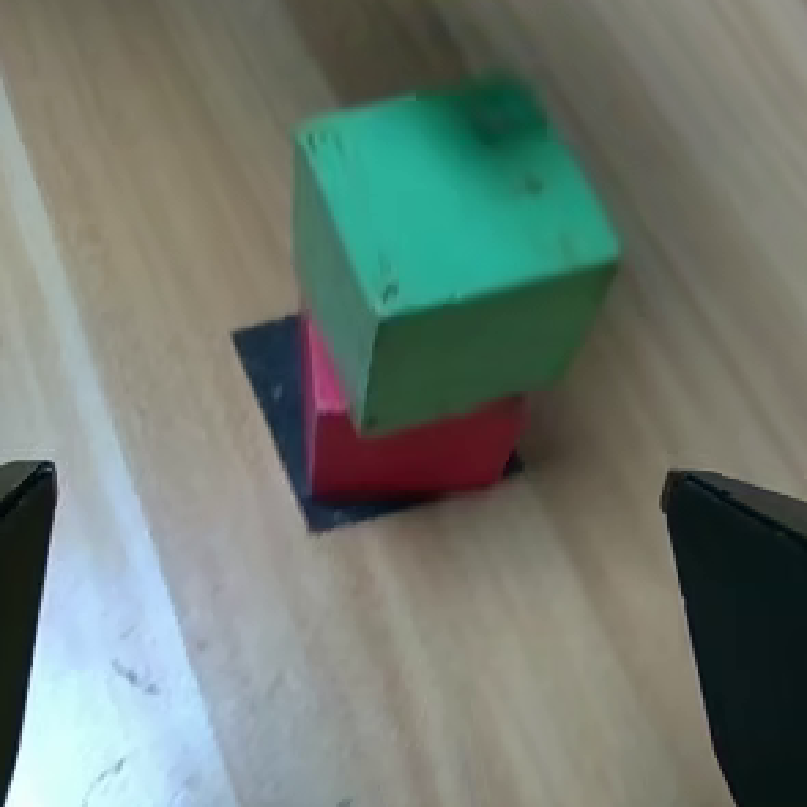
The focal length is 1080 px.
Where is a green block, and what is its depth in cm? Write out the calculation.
Pixel: (458, 247)
Edges: (418, 97), (492, 397)
Apparent size = sqrt((492 - 418)**2 + (397 - 97)**2) = 309 px
True size ~ 5.4 cm
Distance = focal length * true size / apparent size = 1080 * 5.4 / 309 = 18.9 cm
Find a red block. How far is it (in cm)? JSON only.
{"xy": [458, 452], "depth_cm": 22.4}
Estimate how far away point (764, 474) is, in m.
0.243
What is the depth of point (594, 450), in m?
0.246
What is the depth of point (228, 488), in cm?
24.0
